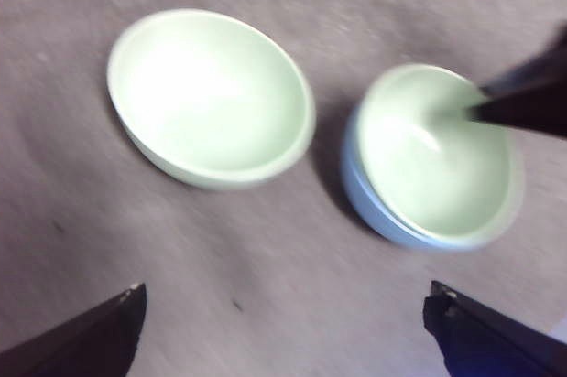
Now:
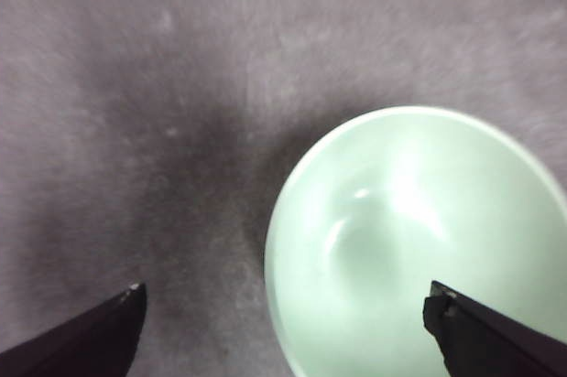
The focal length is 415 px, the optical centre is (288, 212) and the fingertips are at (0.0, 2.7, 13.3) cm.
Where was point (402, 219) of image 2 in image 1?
[204, 92]
